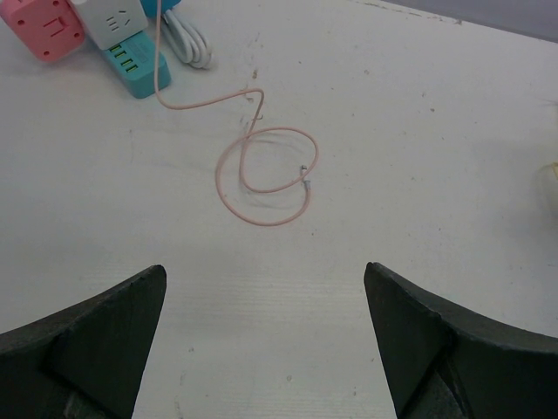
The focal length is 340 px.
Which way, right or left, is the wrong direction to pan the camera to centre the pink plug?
right

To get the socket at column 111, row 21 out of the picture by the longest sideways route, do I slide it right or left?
right

